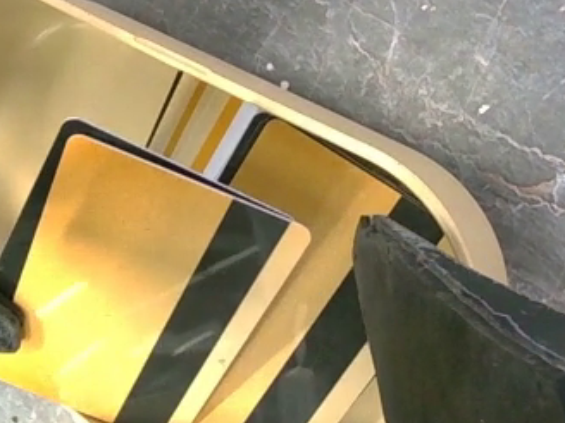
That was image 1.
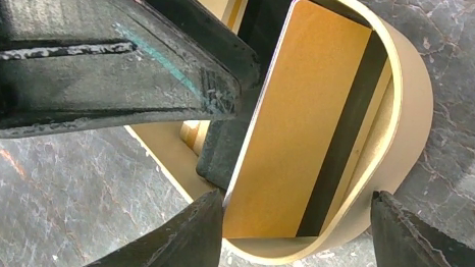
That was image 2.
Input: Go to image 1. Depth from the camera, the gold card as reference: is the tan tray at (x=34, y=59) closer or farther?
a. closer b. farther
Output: b
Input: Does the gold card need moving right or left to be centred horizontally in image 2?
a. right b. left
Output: b
